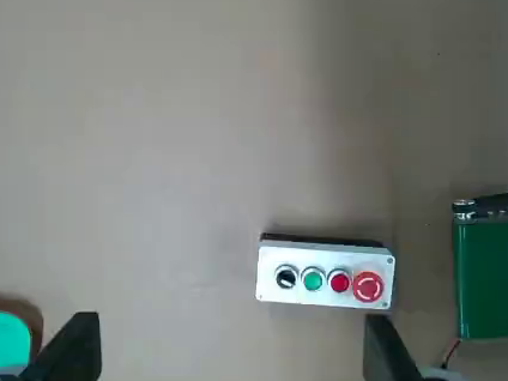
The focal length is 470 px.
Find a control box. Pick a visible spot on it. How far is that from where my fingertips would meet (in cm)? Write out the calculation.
Where the fingertips would meet: at (235, 322), depth ≈ 15.6 cm
Control box: at (326, 284), depth ≈ 57.5 cm
Forward = object depth - fingertip depth = 57.5 - 15.6 = 41.9 cm
Right of the fingertips ≈ 9.1 cm
Down from the fingertips ≈ 8.9 cm
Total distance = √(forward² + right² + down²) = √(41.9² + 9.1² + 8.9²) = 43.8 cm
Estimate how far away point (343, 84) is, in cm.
62.1
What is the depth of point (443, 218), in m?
0.640
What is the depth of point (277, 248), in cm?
58.3
